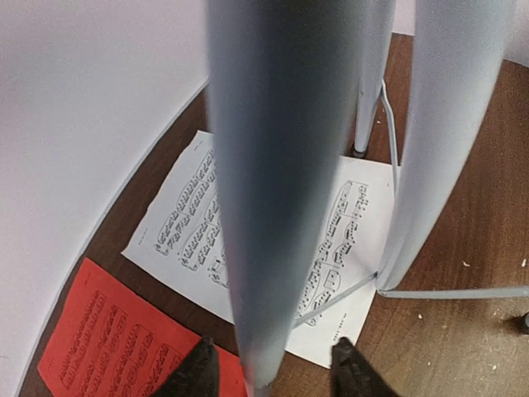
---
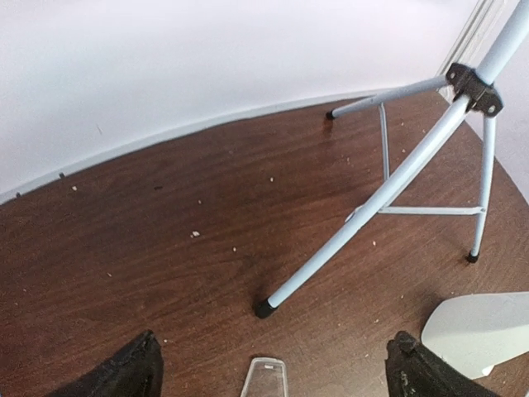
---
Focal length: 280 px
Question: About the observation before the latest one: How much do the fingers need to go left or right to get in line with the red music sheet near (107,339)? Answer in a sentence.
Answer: For the fingers to line up with the red music sheet near (107,339), the hand should shift 20.3 centimeters to the left.

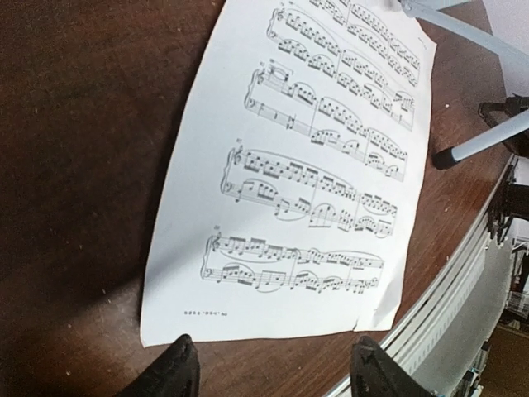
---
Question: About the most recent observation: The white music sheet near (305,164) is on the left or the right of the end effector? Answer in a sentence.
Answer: With respect to the fingers, the white music sheet near (305,164) is located on the right.

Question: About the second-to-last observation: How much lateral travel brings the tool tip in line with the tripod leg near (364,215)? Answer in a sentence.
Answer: Seen from the wrist camera, the tripod leg near (364,215) is offset from the fingertips by 8.0 centimeters to the right.

